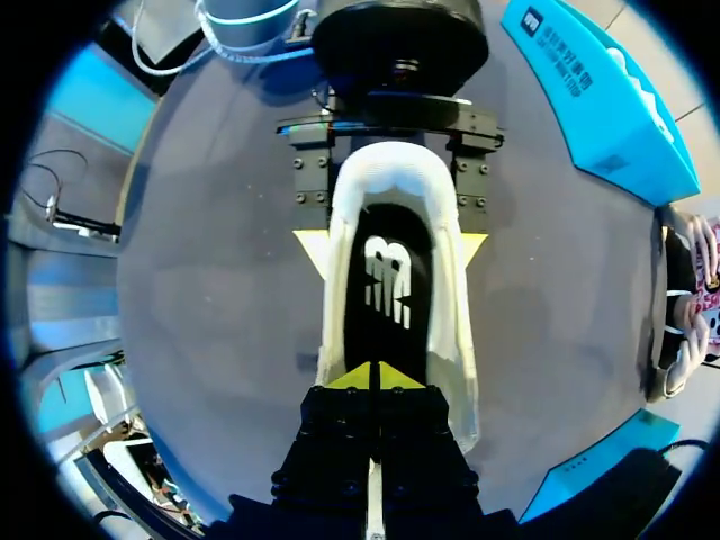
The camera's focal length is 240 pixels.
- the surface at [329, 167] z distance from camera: 0.122 meters
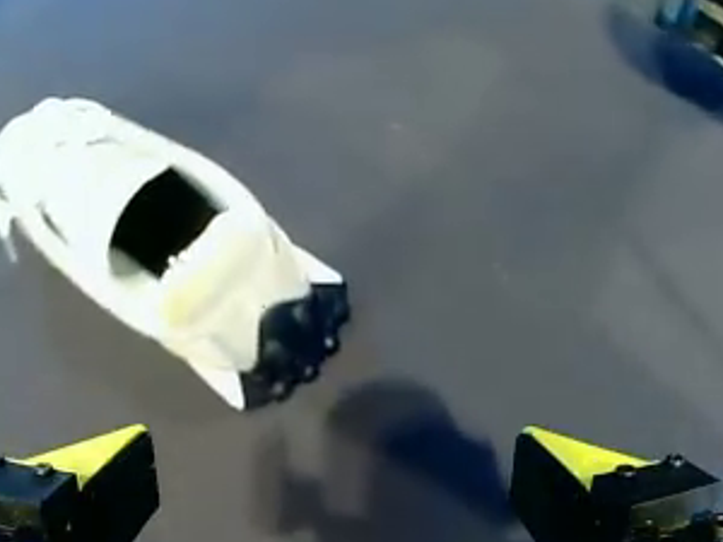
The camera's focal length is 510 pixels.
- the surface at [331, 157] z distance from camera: 0.328 meters
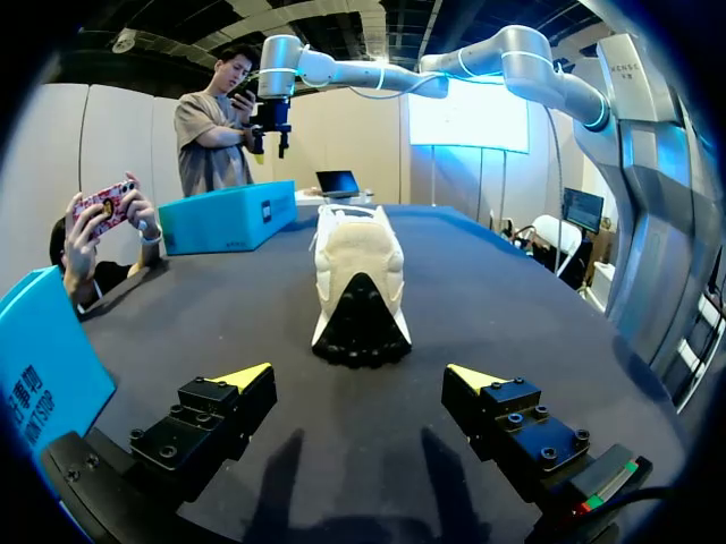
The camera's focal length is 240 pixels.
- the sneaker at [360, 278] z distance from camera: 0.177 meters
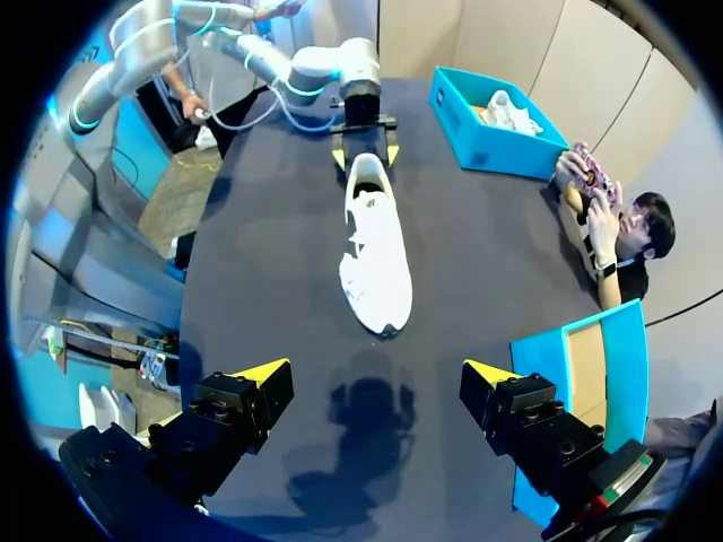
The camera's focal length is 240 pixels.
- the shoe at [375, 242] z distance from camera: 0.337 meters
